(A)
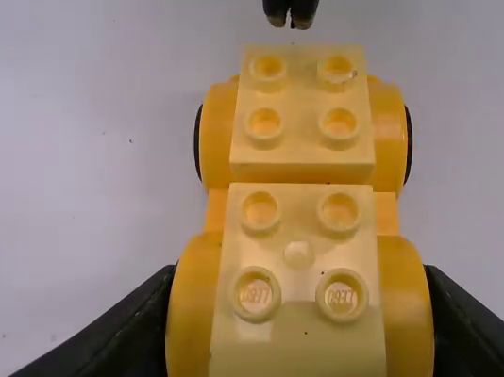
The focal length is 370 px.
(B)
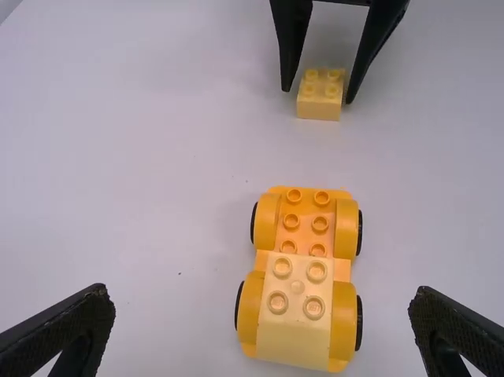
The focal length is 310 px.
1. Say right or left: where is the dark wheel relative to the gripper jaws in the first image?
right
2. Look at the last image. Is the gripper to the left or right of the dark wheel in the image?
left
